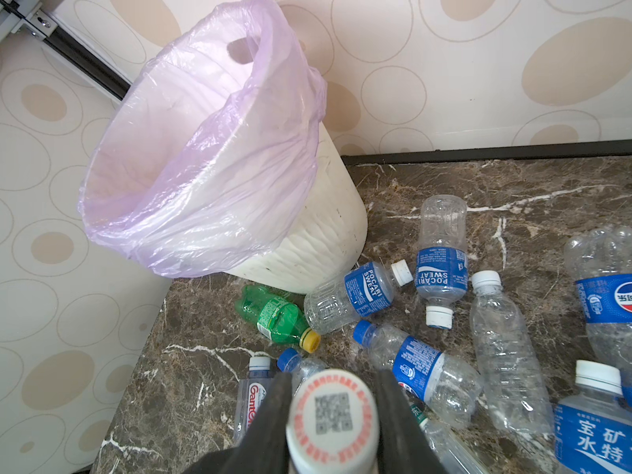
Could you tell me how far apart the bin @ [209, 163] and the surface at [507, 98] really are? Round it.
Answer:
Approx. 16 in.
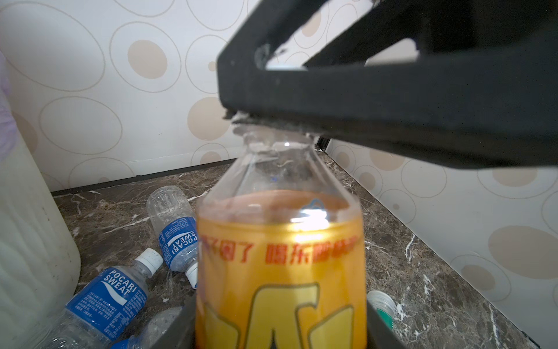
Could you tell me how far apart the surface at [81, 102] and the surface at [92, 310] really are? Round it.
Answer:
Approx. 12 in.
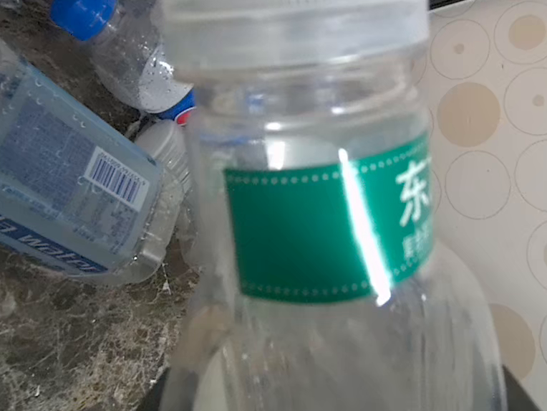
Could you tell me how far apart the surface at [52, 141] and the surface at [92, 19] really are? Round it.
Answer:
Approx. 3 in.
